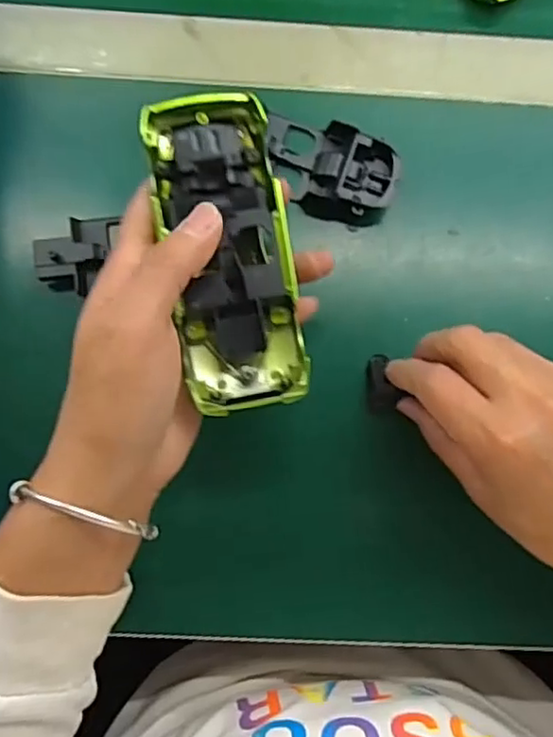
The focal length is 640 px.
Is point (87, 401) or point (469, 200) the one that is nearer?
point (87, 401)

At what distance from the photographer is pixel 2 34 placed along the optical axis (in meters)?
0.364

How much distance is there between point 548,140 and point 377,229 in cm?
11.1

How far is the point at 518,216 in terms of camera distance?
0.352 meters

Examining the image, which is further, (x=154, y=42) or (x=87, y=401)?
(x=154, y=42)

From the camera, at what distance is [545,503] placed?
25.4cm

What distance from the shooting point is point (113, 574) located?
0.932 feet

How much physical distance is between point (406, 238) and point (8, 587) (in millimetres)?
257

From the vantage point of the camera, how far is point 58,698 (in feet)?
0.921

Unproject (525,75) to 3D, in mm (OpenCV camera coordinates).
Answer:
(144, -169, 361)

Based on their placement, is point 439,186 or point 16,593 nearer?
point 16,593

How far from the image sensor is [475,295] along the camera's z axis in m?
0.345

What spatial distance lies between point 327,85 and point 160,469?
24.0 centimetres

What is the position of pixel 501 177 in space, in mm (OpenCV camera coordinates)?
(129, -109, 357)

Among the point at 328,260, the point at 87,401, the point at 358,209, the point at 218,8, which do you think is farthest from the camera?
the point at 218,8

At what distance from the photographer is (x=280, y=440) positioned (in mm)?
361

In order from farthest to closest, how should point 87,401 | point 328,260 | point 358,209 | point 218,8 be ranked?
1. point 218,8
2. point 358,209
3. point 328,260
4. point 87,401

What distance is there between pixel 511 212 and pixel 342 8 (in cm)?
21.4

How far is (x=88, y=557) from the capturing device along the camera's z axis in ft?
0.862

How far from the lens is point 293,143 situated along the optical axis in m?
0.355

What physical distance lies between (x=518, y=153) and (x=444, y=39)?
7.9 cm

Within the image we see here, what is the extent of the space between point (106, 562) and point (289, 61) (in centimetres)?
28.7

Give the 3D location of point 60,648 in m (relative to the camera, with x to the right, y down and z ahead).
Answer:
(-0.090, 0.117, 0.272)
